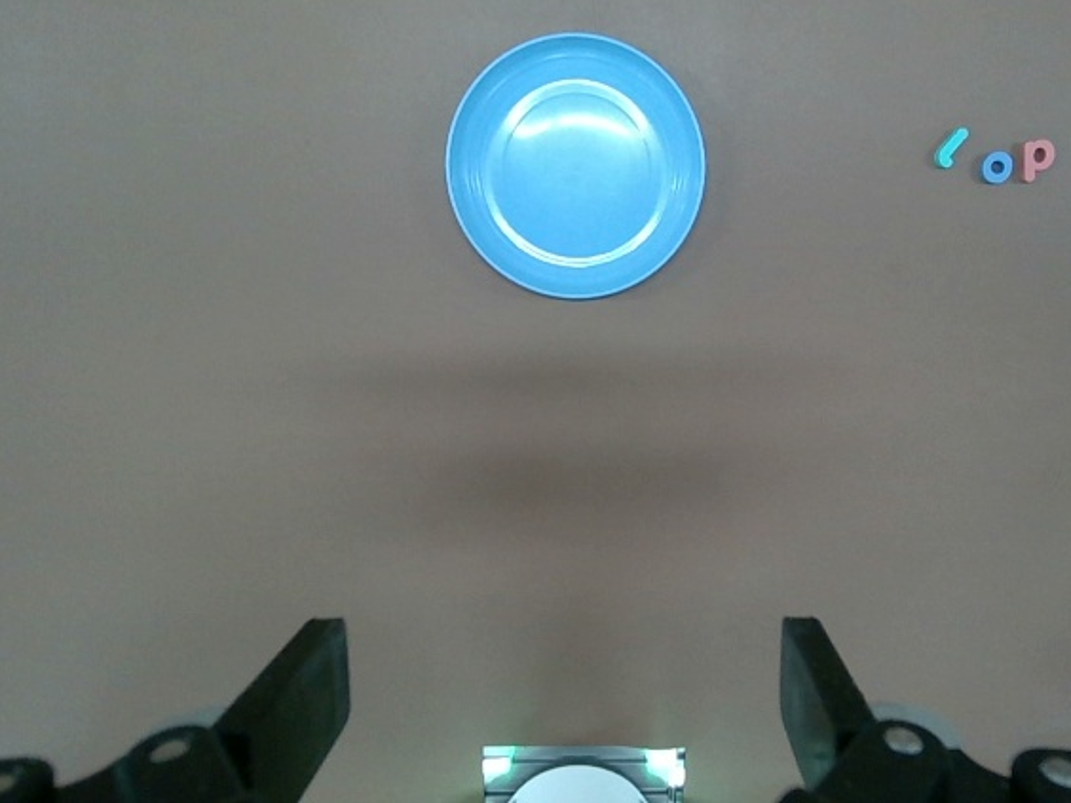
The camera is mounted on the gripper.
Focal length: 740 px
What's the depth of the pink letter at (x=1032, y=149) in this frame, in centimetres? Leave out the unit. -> 59.1
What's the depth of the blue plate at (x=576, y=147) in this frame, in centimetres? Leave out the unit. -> 57.4
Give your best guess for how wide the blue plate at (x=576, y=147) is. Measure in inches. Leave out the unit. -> 7.8
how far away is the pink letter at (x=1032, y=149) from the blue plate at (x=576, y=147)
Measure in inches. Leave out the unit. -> 14.5
